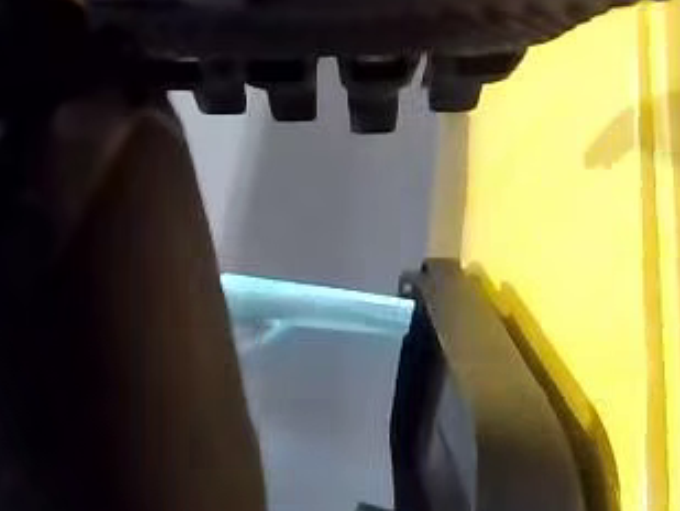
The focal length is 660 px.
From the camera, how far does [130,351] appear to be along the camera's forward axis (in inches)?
2.50

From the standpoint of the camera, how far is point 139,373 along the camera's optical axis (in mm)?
66

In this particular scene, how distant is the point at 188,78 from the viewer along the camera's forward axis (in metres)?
0.08

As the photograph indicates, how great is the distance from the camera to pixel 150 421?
0.07 meters

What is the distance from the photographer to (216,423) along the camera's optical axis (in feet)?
0.27

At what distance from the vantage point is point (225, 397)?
0.08 meters

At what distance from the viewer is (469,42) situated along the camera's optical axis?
0.219 feet

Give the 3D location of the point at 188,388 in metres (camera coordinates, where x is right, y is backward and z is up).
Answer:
(-0.017, -0.075, -0.015)

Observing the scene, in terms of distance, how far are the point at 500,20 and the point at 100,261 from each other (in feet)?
0.14

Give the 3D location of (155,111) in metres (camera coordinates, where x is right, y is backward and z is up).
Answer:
(-0.019, -0.065, 0.015)

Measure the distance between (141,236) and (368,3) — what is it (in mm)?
31

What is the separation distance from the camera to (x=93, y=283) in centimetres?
5.7

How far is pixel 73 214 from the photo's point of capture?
0.180 feet

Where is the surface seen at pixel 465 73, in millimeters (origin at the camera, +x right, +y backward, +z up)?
(17, -90, 25)
